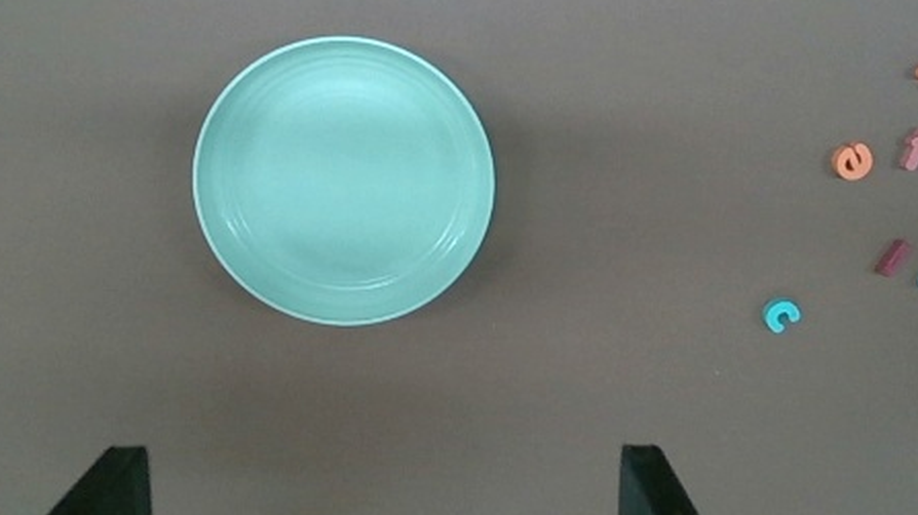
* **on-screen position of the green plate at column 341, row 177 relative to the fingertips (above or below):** above
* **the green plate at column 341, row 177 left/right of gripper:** left
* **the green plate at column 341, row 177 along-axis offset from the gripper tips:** 38 centimeters
